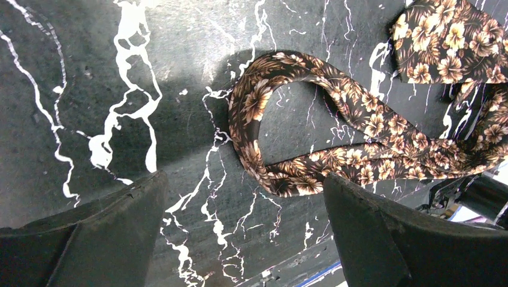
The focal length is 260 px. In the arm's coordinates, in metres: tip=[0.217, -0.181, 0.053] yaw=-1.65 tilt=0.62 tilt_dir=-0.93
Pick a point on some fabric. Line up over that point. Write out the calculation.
Fabric: pixel (404, 155)
Spot straight below the gripper: (218, 148)
Gap right in the image ≈ 0.212 m
Gap up in the image ≈ -0.055 m
Image right, in the arm's axes = (cos(yaw), sin(yaw)) = (cos(-1.65), sin(-1.65)) = (-0.079, -0.997)
Image up, in the arm's axes = (-sin(yaw), cos(yaw)) = (0.997, -0.079)
Move = gap right × image right + gap up × image up = 0.212 × (-0.079, -0.997) + (-0.055) × (0.997, -0.079) = (-0.072, -0.207) m
Target = tip + move = (0.217, -0.181) + (-0.072, -0.207) = (0.145, -0.388) m
Length of the move = √((-0.072)² + (-0.207)²) = 0.219 m
Lined up to begin with (within 0.02 m)? 0.219 ≥ 0.02, so no
